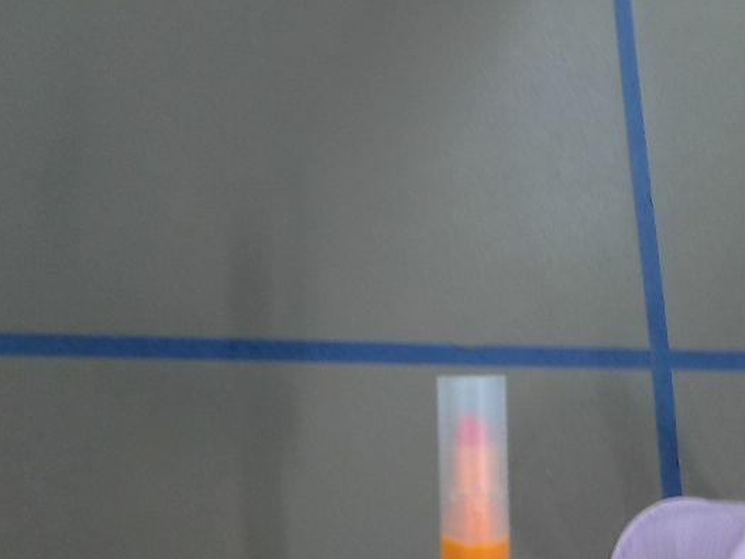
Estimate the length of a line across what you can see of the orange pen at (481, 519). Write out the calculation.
True span ≈ 1.4 cm
Endpoints: (443, 520), (509, 519)
Apparent span = √((509 - 443)² + (520 - 519)²) = 66 px
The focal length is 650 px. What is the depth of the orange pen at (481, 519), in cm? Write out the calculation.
Depth = focal length · true span / apparent span = 650 · 1.4 / 66 = 13.8 cm
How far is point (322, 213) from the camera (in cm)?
32.0
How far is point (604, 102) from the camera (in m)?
0.353
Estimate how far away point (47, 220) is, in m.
0.304
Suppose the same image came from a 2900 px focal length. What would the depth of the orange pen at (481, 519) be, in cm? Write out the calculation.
Depth = focal length · true span / apparent span = 2900 · 1.4 / 66 = 61.5 cm
